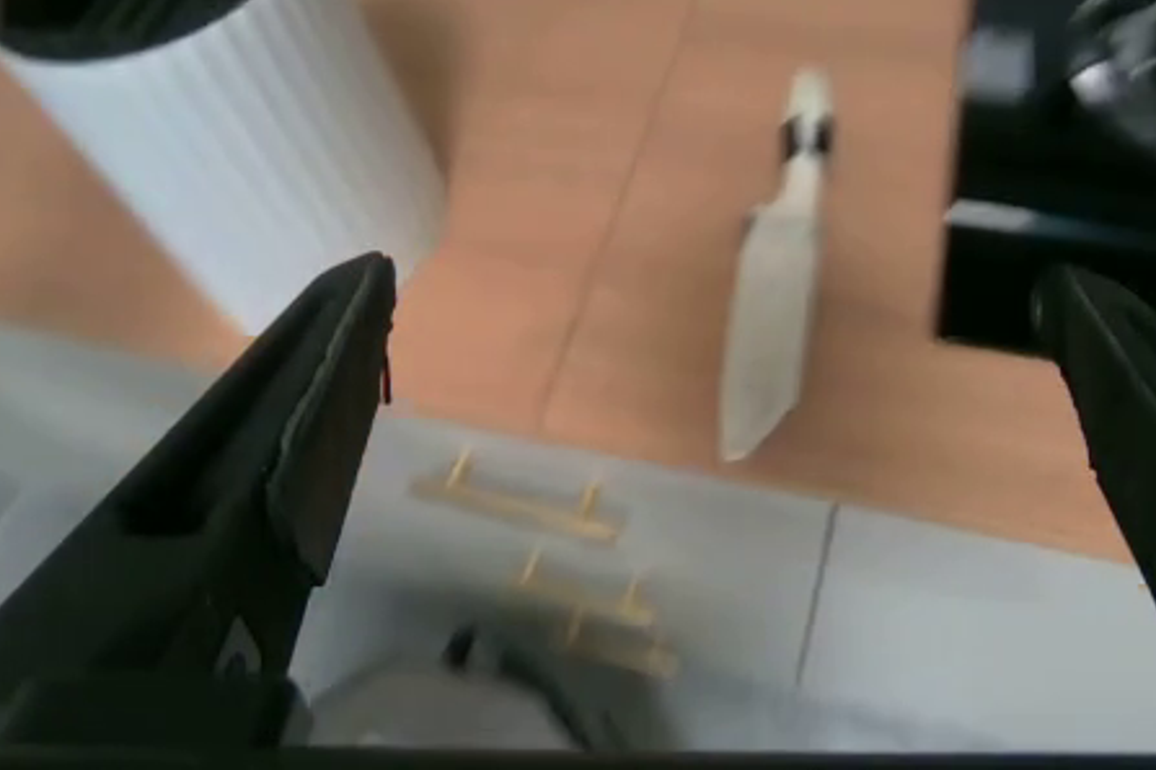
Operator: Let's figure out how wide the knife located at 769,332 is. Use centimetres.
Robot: I'd estimate 4.2 cm.
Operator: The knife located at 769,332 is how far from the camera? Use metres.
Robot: The knife located at 769,332 sits about 0.437 m away.
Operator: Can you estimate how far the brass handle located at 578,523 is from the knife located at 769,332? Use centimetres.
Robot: Straight line: 23.3 cm.
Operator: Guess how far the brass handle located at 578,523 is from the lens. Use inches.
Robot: The depth is 23.1 in.
